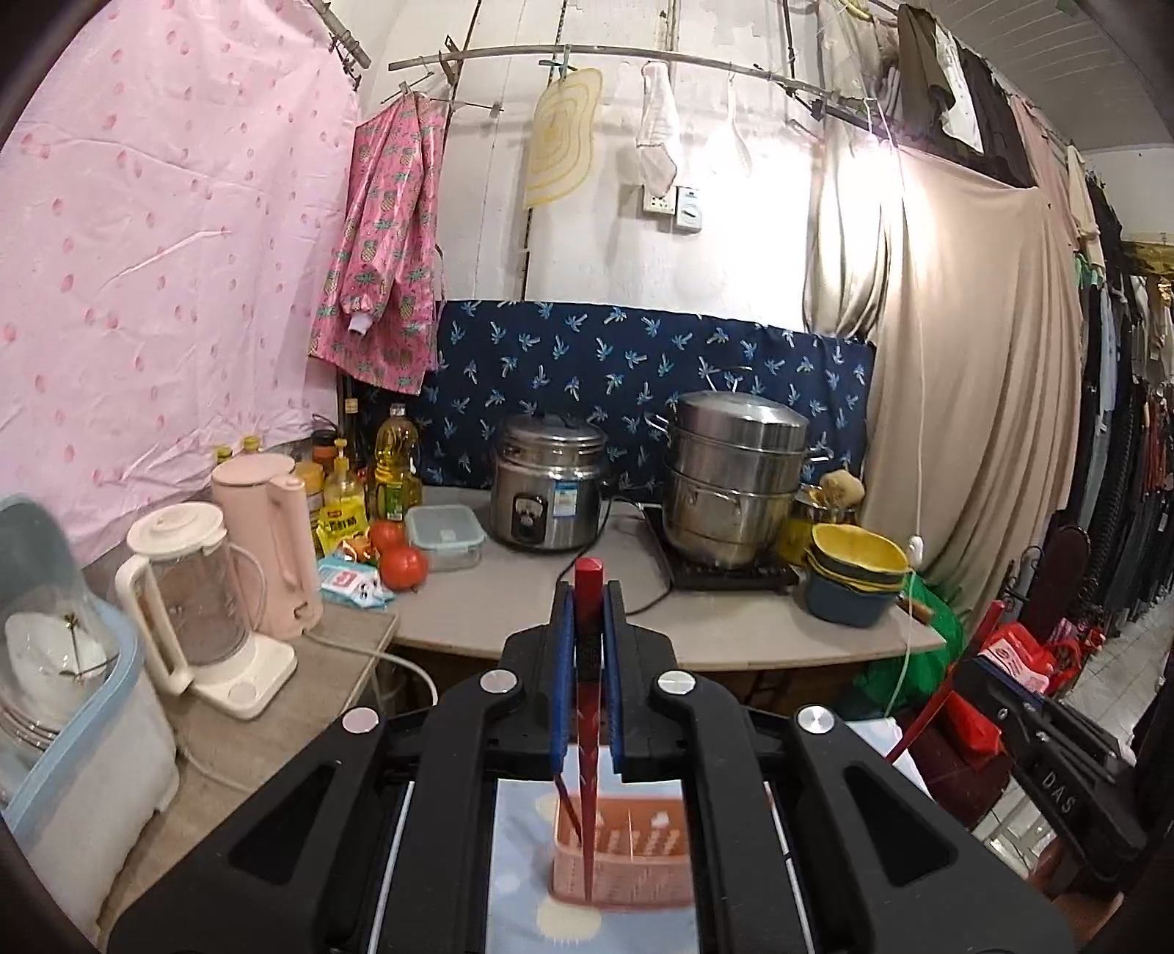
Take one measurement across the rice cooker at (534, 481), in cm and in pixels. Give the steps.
Real span ~ 22.2 cm
Endpoints: (494, 479), (603, 485)
Span in the image = sqrt((603 - 494)**2 + (485 - 479)**2) = 109 px
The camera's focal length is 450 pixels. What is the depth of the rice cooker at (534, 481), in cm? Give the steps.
Depth = focal length * real span / span in the image = 450 * 22.2 / 109 = 91.7 cm
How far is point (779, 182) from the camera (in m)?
1.03
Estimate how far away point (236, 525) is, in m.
0.44
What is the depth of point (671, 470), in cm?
88.6
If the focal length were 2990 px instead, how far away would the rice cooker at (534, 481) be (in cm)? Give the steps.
Depth = focal length * real span / span in the image = 2990 * 22.2 / 109 = 609.0 cm
